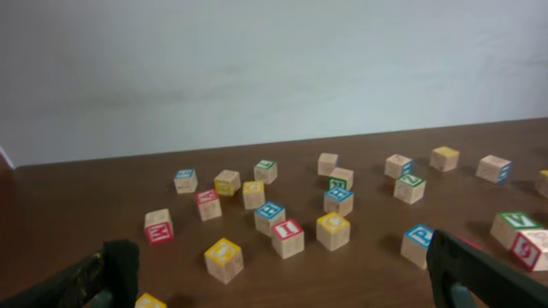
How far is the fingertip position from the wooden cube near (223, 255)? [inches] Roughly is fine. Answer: 9
